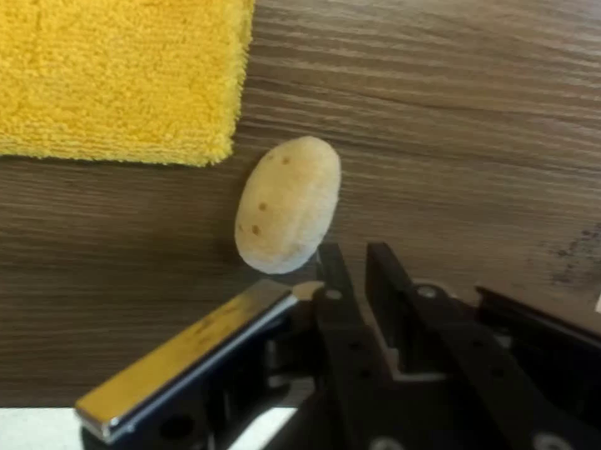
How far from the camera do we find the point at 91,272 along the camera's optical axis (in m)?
0.206

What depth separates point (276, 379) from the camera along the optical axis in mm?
124

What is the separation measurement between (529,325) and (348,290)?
0.046 m

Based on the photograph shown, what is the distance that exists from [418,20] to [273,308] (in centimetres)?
15.4

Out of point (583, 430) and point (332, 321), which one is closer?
point (583, 430)

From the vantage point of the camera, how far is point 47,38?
0.164 m

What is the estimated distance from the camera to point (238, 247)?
0.201 meters

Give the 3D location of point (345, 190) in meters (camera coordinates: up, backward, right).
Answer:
(0.017, -0.222, 0.022)

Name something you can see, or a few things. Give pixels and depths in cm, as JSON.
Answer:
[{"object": "towel", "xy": [59, 75], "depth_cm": 16.8}, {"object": "potato", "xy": [286, 203], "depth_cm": 18.7}, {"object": "table", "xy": [484, 100], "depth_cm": 22.4}]

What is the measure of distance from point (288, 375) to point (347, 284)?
0.032 m

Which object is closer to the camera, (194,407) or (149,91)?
(194,407)

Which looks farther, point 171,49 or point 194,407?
point 171,49

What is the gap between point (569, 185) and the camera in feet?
0.818

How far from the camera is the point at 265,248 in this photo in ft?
0.632

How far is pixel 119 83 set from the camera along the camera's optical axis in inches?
6.76

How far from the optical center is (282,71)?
0.198 m

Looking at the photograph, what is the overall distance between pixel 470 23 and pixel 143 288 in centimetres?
19.3

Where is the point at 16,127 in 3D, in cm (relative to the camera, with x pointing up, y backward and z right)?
(3.7, -17.1, -10.8)
